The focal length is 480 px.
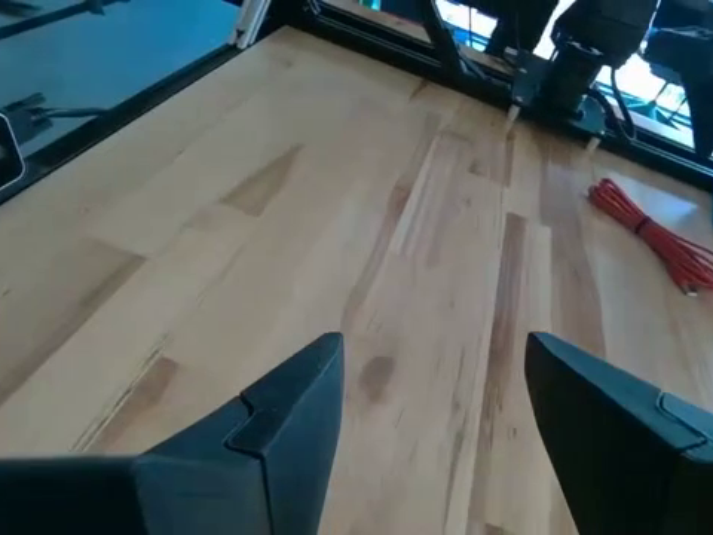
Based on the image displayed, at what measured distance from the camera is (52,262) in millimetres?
290

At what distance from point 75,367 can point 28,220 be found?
0.374ft

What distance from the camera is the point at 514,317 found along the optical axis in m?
0.342

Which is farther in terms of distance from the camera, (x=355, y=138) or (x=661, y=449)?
(x=355, y=138)

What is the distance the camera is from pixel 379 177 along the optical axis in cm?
42.8

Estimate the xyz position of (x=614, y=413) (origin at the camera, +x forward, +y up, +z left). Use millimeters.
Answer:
(69, -22, -39)

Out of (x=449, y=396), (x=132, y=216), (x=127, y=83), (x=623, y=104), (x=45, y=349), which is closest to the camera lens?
(x=45, y=349)

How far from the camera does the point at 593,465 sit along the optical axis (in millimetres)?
75

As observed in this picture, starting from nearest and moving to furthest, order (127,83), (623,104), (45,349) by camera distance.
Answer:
(45,349) → (127,83) → (623,104)

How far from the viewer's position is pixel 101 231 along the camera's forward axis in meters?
0.314

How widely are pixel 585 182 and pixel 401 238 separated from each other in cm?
27.1

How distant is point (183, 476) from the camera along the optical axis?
41 millimetres

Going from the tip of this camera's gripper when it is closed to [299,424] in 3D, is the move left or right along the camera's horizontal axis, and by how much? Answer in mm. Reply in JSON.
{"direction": "left", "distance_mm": 28}

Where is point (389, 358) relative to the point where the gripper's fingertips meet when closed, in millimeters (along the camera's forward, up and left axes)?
(184, -37, -1)

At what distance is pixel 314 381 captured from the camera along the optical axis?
0.260ft

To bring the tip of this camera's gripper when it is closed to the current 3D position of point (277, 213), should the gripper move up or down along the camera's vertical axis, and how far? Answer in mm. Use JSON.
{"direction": "up", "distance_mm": 59}

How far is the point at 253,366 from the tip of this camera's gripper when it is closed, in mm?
182

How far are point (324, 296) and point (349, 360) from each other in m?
0.050

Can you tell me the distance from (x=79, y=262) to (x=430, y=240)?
0.238 m

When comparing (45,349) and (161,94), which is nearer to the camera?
(45,349)

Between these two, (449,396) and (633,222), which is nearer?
(449,396)

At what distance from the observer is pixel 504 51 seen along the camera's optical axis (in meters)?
0.652

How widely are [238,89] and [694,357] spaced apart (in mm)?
467

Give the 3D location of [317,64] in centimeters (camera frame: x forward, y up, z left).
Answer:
(55.8, 23.3, 4.4)

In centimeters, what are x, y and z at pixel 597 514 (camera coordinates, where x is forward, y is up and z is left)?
(7.4, -4.0, -3.9)

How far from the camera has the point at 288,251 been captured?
1.109 ft

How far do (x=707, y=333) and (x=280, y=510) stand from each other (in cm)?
44.1
